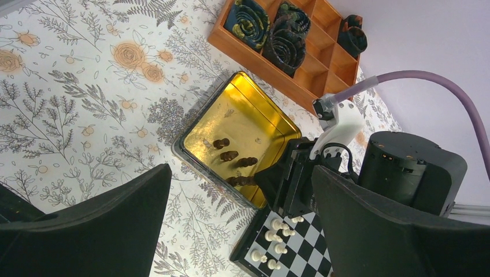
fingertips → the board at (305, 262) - 400 millimeters
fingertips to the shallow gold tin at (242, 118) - 316 millimeters
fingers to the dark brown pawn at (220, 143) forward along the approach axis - 177 millimeters
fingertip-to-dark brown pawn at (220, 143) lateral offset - 40 millimeters to the left
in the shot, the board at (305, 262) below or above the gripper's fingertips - below
